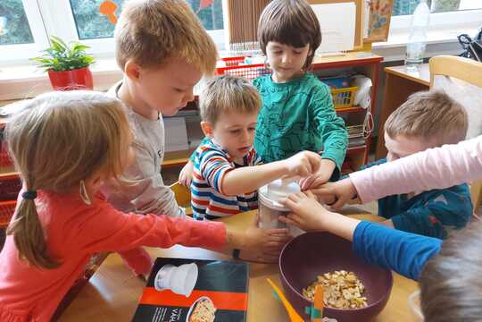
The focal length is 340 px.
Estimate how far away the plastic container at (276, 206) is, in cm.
71.1
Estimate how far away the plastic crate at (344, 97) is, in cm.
205.1
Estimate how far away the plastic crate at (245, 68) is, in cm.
160.3
